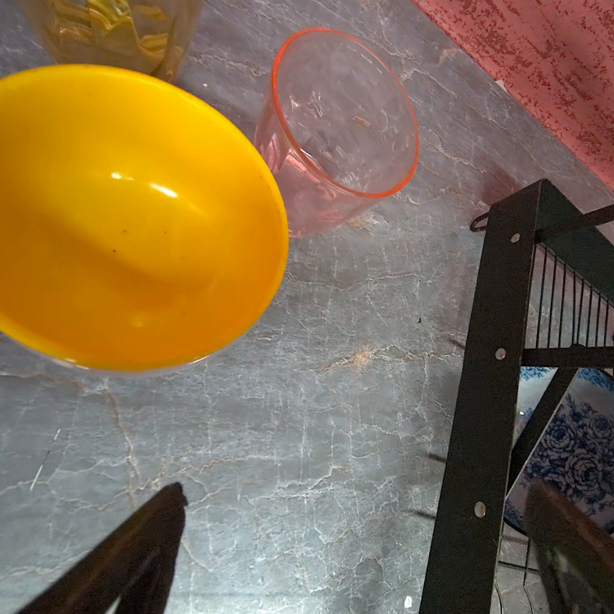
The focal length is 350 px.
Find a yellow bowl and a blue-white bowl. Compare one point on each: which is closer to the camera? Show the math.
Yellow bowl: pixel (102, 213), depth ≈ 16.3 cm
Blue-white bowl: pixel (580, 453), depth ≈ 24.2 cm
Comparison: 16.3 < 24.2
Closer: yellow bowl
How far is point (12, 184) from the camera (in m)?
0.126
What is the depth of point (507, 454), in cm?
21.1
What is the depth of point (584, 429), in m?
0.245
